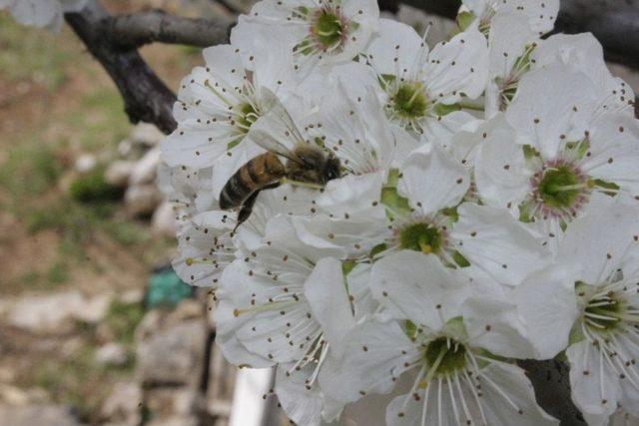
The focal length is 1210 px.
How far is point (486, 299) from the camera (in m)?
0.111
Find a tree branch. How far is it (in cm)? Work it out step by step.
Pixel: (166, 29)
Edges: (104, 28), (229, 31)
Span in pixels = sqrt((229 - 104)^2 + (31 - 28)^2) = 125 px
Actual span: about 1.7 cm
Depth = focal length * actual span / span in pixels = 1210 * 1.7 / 125 = 16.5 cm
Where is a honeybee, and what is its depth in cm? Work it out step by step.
Pixel: (273, 167)
Edges: (220, 203), (308, 142)
Span in pixels = sqrt((308 - 220)^2 + (203 - 142)^2) = 107 px
Actual span: about 1.1 cm
Depth = focal length * actual span / span in pixels = 1210 * 1.1 / 107 = 12.4 cm
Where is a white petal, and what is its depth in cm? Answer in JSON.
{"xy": [418, 287], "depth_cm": 11.3}
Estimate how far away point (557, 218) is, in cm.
12.0
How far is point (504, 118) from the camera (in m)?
0.120
